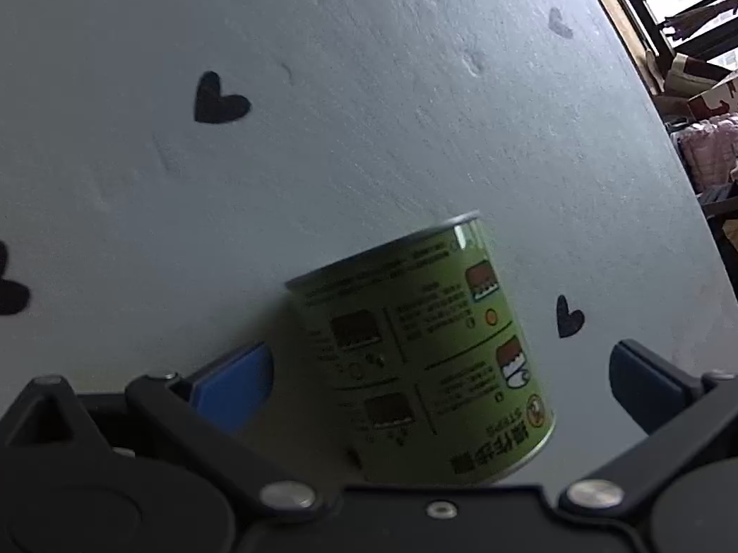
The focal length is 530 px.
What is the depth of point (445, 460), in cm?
15.2
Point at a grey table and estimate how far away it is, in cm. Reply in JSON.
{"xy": [152, 8], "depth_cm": 19.0}
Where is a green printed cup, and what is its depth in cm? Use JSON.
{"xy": [428, 354], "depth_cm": 15.3}
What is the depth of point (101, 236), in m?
0.161
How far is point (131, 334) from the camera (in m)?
0.160
